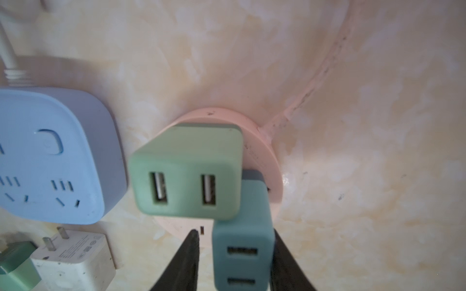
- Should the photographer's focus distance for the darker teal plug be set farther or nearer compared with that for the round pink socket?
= nearer
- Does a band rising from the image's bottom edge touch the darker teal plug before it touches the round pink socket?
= yes
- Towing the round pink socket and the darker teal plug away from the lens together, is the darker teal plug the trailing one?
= yes
